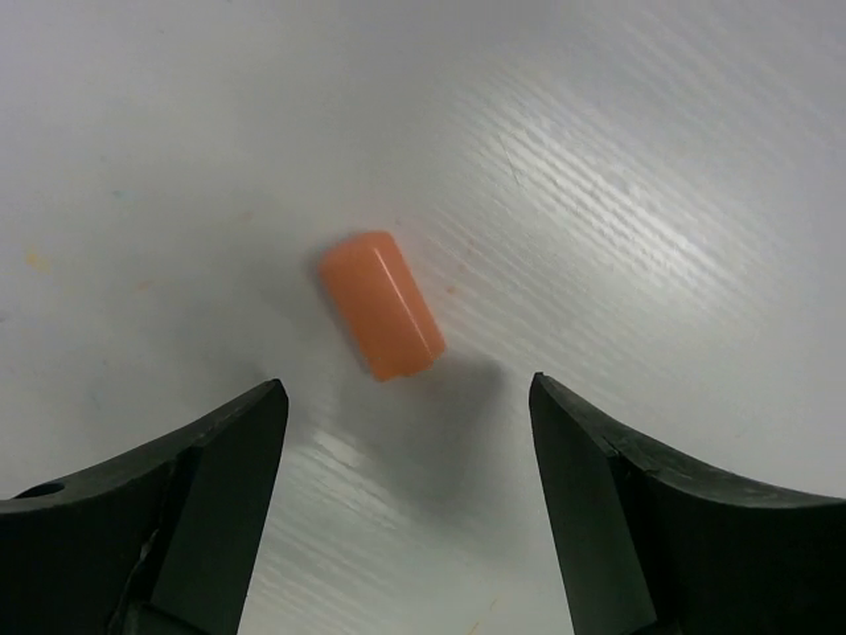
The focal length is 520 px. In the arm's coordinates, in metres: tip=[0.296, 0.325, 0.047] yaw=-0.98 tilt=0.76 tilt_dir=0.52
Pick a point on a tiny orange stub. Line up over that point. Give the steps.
Tiny orange stub: at (381, 304)
Where the gripper would land: (406, 380)
Offset right in the picture: about -0.007 m
Offset up in the picture: about 0.024 m
Picture right, in the arm's axes = (cos(yaw), sin(yaw)) = (cos(-0.98), sin(-0.98)) = (0.557, -0.830)
Picture up, in the arm's axes = (-sin(yaw), cos(yaw)) = (0.830, 0.557)
Move = offset right * picture right + offset up * picture up = -0.007 * (0.557, -0.830) + 0.024 * (0.830, 0.557) = (0.016, 0.019) m
Target = tip + move = (0.296, 0.325) + (0.016, 0.019) = (0.312, 0.344) m
Distance to move = sqrt(0.016^2 + 0.019^2) = 0.025 m
Lined up already (within 0.02 m)? 0.025 >= 0.02, so no
